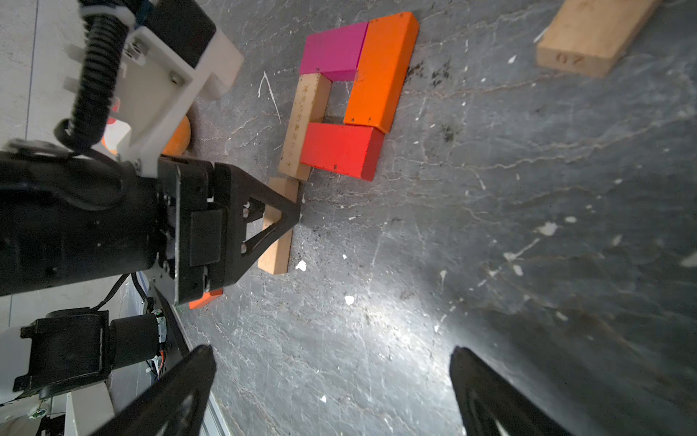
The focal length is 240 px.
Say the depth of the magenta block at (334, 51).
17.5 cm
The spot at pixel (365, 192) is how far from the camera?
16.8 cm
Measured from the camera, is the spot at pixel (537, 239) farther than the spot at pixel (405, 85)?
no
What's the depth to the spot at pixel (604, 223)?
9.5 cm
